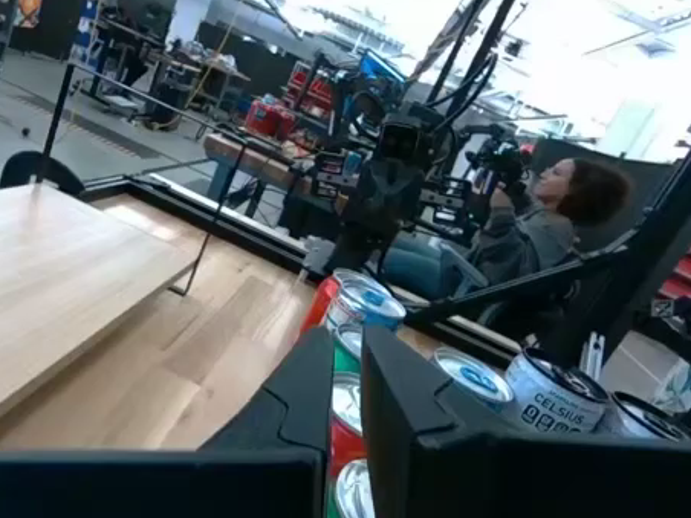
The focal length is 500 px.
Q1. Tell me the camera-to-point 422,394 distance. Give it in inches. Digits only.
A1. 2.8

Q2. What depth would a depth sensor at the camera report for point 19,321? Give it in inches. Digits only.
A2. 11.5

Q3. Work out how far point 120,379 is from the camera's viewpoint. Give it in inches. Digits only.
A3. 14.2

